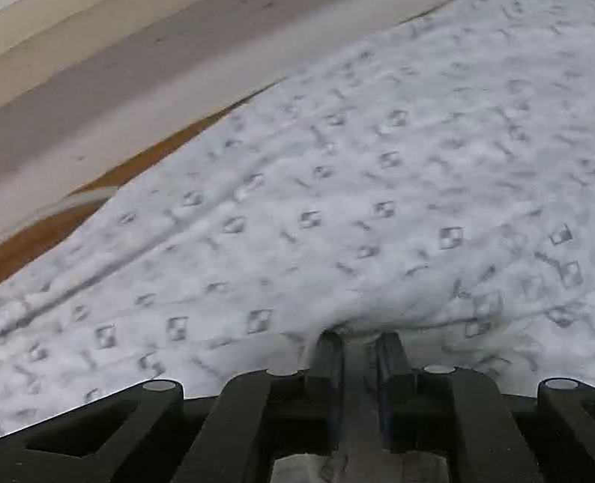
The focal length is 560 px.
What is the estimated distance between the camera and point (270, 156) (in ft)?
0.96

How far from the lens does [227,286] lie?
0.23 m

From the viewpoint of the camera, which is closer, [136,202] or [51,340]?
[51,340]

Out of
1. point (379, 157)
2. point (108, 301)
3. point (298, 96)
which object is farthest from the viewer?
point (298, 96)

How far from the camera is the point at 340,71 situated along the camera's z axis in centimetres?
34.4

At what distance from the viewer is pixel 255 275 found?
0.23m

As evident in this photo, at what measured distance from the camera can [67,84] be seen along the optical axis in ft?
1.01

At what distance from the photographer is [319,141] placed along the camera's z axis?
0.29 metres

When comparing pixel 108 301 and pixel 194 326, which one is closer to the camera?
pixel 194 326

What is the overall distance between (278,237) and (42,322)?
0.385 ft

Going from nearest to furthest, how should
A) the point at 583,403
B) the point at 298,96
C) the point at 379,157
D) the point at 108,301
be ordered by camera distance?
the point at 583,403, the point at 108,301, the point at 379,157, the point at 298,96

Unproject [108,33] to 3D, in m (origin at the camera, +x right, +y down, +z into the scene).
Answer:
(-0.099, -0.105, 0.265)

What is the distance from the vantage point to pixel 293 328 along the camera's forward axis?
19.7 cm

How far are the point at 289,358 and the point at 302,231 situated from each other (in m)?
0.07

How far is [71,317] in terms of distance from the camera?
0.24m

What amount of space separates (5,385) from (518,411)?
0.21m

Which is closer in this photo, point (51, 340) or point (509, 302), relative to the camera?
point (509, 302)

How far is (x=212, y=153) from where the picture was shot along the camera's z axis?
0.31 metres

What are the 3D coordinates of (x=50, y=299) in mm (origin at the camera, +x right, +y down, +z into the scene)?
(-118, 28, 250)

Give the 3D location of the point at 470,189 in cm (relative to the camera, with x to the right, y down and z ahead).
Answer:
(7.6, -2.3, 23.8)

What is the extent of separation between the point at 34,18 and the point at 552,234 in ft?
0.93

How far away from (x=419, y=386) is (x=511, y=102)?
8.90 inches

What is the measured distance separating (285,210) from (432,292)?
90 millimetres
